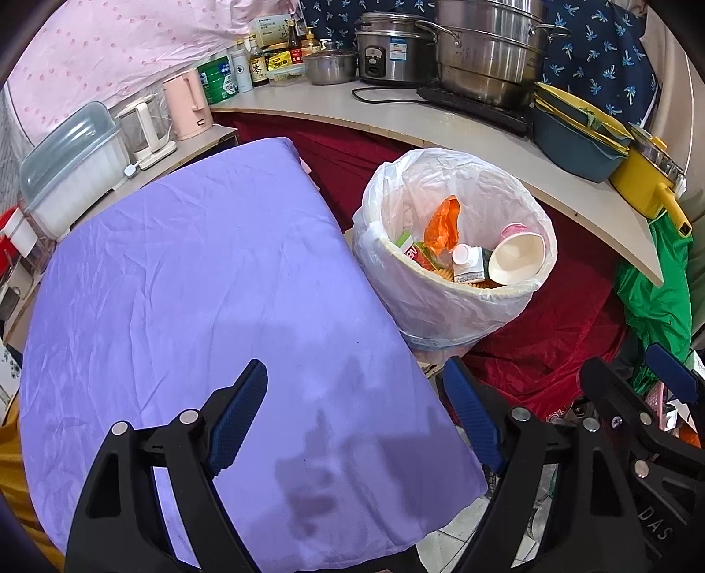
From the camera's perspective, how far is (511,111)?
43.8 cm

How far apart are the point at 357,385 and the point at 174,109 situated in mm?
968

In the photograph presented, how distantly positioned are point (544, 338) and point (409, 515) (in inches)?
23.30

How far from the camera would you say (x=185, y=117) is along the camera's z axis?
63.5cm

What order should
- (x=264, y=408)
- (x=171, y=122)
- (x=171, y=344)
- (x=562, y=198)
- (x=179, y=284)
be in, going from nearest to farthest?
1. (x=264, y=408)
2. (x=171, y=344)
3. (x=179, y=284)
4. (x=562, y=198)
5. (x=171, y=122)

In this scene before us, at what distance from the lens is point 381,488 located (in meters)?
0.166

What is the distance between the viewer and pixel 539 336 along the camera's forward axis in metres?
0.562

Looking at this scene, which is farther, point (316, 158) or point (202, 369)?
point (316, 158)

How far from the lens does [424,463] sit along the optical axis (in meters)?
0.178

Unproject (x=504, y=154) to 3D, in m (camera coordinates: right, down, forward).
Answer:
(0.268, -0.234, 0.386)

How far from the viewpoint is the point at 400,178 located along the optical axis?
33.8cm

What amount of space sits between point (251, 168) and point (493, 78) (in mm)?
537

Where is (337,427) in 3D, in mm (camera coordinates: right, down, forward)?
(-13, 113, 197)

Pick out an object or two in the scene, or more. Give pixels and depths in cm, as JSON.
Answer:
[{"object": "orange wrapper", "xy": [443, 220], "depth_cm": 30.2}, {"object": "small carton", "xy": [469, 264], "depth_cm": 31.6}, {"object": "purple cloth", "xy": [198, 308], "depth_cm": 26.2}, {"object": "white plastic bag", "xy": [440, 303], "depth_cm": 25.6}, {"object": "paper cup", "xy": [515, 258], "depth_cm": 29.0}]

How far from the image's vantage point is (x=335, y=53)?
63.5 cm

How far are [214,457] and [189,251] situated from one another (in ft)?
1.081

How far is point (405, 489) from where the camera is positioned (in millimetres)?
165

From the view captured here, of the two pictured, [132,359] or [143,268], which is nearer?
[132,359]
